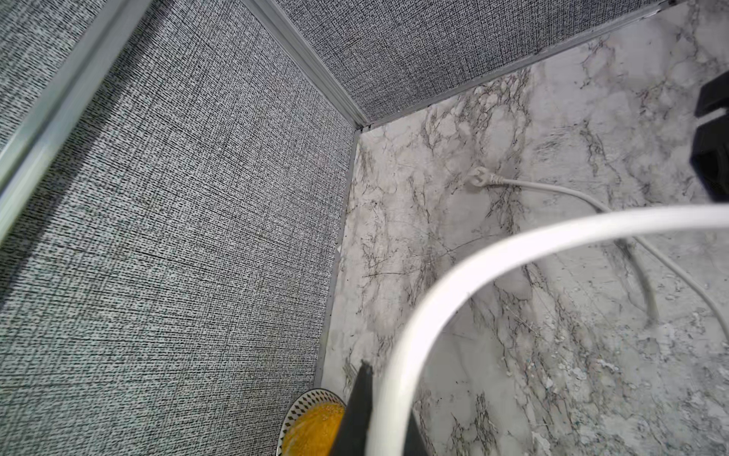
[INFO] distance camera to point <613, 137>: 0.382 meters
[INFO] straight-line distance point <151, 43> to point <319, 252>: 0.432 meters
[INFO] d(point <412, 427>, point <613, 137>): 0.509 meters
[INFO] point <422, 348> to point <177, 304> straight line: 0.443 meters
